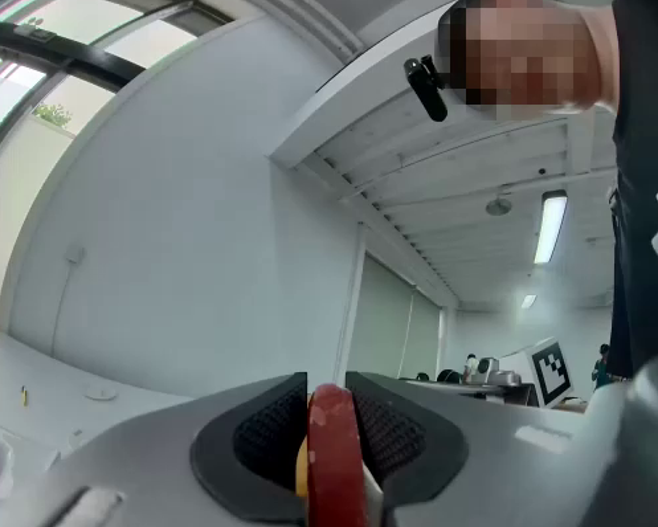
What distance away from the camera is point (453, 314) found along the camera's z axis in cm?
453.2

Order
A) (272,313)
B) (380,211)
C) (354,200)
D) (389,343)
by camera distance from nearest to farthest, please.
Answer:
1. (272,313)
2. (354,200)
3. (380,211)
4. (389,343)

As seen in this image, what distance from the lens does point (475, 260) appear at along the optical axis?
8.420 feet

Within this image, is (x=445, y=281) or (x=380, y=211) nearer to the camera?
(x=380, y=211)

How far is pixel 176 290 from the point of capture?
867mm

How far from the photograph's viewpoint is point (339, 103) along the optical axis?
0.93 meters

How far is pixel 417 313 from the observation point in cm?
333.6

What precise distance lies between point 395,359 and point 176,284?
2.86 meters

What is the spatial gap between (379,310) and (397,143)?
1.87 m

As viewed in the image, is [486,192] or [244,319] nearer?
[244,319]

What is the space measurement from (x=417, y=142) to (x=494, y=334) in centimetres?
473.3

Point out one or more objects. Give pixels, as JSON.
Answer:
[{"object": "meat", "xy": [335, 479]}]

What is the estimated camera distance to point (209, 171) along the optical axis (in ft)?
3.44

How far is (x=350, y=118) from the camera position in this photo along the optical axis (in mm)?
999

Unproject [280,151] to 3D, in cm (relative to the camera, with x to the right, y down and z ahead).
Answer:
(-34.0, -79.8, 131.1)

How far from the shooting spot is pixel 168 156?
0.88 meters

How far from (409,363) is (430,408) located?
3.66 metres

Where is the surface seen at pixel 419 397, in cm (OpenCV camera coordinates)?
(3.7, 5.4, 6.7)
